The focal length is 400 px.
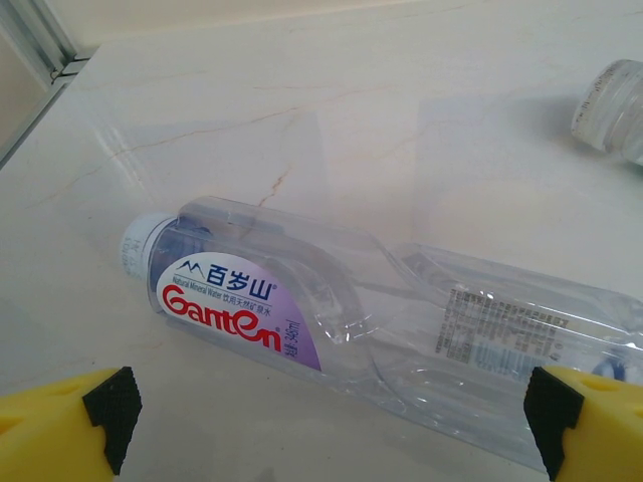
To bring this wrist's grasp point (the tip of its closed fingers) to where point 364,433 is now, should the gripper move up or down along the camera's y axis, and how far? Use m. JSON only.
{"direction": "down", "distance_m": 0.034}

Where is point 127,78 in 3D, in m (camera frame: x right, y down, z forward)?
(-0.168, -0.140, 0.338)

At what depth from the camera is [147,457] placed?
0.474ft

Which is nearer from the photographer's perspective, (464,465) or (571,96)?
(464,465)

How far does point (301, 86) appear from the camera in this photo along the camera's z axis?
0.29 meters

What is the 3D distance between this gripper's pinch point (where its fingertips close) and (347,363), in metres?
0.07

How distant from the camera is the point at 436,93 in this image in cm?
26.2

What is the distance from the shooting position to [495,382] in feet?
0.47

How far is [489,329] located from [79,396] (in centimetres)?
14.0

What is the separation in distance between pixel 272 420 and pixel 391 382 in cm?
4.7

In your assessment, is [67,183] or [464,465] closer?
[464,465]

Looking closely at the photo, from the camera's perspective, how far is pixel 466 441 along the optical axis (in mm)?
134

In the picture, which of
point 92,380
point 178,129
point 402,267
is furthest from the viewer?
point 178,129

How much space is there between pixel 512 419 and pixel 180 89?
31.1 cm

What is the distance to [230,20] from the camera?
396 millimetres

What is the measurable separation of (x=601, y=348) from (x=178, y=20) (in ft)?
1.46

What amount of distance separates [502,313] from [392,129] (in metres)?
0.13

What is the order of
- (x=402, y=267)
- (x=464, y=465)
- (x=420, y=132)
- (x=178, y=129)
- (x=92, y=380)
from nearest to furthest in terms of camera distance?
(x=92, y=380), (x=464, y=465), (x=402, y=267), (x=420, y=132), (x=178, y=129)

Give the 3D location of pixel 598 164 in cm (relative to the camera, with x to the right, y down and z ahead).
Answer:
(14.4, -4.0, 20.4)

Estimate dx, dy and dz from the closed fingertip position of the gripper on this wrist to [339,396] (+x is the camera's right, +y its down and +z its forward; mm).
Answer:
(5, 24, 55)

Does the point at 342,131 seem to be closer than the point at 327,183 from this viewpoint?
No

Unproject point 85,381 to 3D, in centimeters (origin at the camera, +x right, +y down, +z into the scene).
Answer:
(-5.0, 3.0, 8.3)

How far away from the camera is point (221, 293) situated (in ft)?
0.41

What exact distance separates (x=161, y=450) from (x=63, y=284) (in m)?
0.11

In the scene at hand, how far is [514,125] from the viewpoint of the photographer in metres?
0.23

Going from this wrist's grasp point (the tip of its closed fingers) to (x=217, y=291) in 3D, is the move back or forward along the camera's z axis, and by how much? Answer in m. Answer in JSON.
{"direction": "forward", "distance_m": 0.031}

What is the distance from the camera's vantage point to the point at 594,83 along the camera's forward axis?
182 mm
